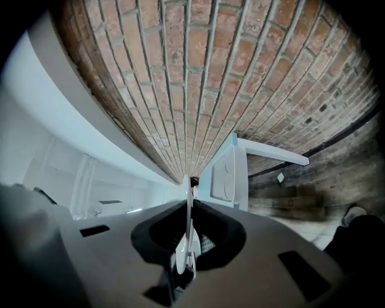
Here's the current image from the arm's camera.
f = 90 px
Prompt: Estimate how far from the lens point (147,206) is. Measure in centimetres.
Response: It's 374.2 centimetres away.

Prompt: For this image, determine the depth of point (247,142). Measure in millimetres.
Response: Somewhere near 421 millimetres.

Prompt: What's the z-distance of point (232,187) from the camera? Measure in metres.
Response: 0.301 metres, roughly.

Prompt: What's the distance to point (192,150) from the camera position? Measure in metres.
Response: 0.710 metres or so.

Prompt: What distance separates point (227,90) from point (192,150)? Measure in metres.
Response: Approximately 0.504 metres.

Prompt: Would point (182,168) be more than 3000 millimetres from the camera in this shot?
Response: no

